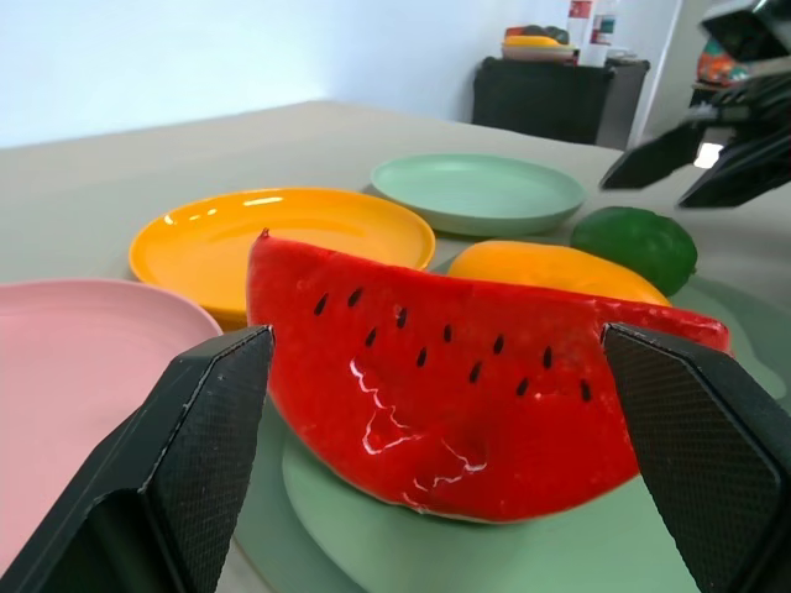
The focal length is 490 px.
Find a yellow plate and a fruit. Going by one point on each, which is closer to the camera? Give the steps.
Yellow plate: pixel (190, 252), depth ~ 32.8 cm
Fruit: pixel (454, 395), depth ~ 15.0 cm
Depths: 15.0 < 32.8
Closer: fruit
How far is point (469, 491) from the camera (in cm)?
14.7
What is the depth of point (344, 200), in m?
0.390
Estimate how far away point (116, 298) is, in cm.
25.2
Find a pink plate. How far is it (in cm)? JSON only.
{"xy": [87, 345], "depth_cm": 23.7}
